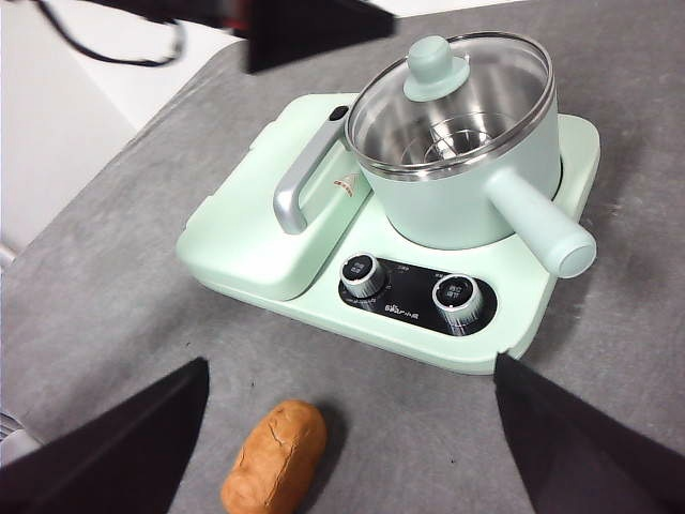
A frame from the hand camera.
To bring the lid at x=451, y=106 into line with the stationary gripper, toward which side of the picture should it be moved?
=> left
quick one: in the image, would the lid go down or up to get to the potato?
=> down
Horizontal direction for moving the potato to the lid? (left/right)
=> right
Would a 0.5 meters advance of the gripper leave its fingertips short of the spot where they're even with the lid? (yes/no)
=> no
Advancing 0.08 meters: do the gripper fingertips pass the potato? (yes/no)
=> no
